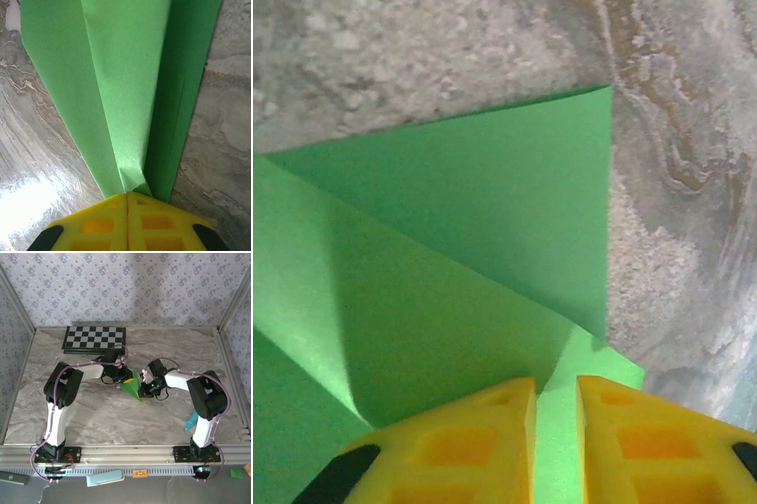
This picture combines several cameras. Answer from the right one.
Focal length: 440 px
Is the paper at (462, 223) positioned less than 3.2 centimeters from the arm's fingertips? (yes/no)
no

